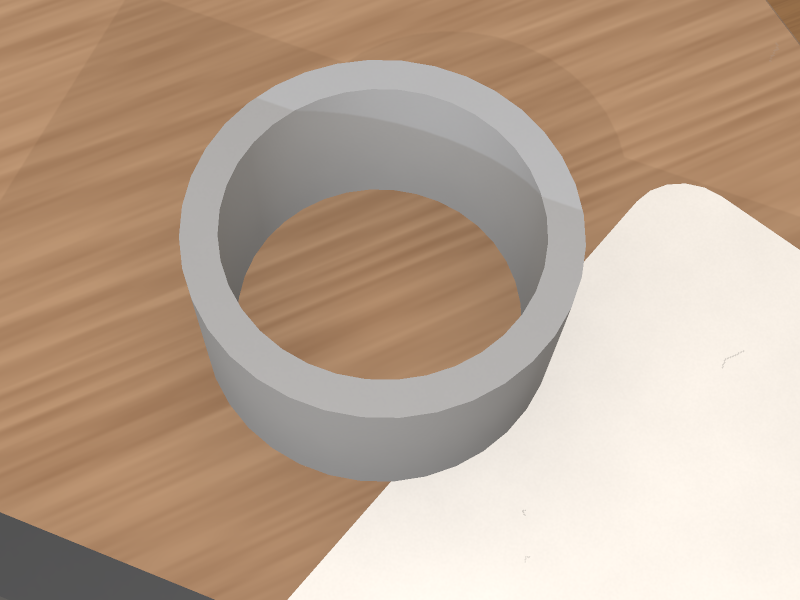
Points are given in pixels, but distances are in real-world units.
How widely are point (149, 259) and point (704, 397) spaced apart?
6.01 inches

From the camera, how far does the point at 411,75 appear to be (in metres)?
0.28

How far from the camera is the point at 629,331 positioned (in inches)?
12.23

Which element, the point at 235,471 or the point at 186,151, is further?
the point at 186,151

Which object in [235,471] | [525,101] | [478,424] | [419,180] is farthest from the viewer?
[525,101]

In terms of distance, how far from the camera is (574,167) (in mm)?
333

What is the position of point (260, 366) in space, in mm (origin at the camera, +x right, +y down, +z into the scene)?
(-30, 14, 252)

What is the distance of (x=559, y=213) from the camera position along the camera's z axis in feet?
0.89

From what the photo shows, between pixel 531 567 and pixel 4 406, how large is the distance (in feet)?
0.46

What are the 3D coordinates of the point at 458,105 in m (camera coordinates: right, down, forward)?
(0.014, -0.047, 0.282)

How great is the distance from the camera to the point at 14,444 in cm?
29.2

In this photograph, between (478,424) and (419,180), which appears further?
(419,180)

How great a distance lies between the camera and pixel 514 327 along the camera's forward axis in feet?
0.84

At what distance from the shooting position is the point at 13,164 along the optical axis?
1.072 feet

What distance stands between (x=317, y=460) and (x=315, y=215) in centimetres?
7.4

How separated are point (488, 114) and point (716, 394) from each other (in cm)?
9.6

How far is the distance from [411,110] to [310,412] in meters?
0.08

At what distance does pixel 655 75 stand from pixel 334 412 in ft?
0.53

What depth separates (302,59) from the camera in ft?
1.13

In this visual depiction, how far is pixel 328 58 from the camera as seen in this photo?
346 millimetres

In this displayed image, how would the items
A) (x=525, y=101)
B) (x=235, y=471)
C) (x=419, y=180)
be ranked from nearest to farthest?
(x=235, y=471), (x=419, y=180), (x=525, y=101)

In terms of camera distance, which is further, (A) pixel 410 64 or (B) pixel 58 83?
(B) pixel 58 83

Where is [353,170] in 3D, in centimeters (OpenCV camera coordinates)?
(-1.3, -3.5, 31.6)
